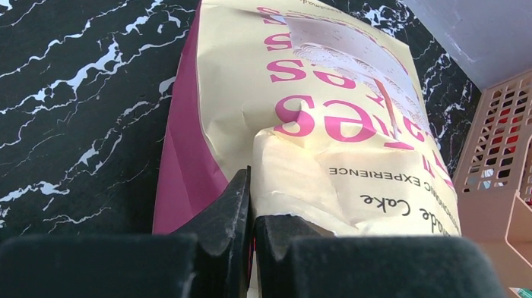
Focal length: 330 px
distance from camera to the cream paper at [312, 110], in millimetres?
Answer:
145
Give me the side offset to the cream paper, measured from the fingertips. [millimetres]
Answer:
27 right
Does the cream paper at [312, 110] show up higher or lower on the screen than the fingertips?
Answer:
higher
